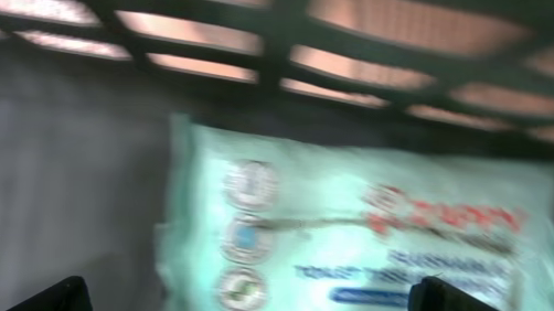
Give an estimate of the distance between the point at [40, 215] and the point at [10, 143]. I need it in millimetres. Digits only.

30

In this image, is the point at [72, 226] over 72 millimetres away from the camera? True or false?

True.

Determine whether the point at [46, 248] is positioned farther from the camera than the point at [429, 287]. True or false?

True.

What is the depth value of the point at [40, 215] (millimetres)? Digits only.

134

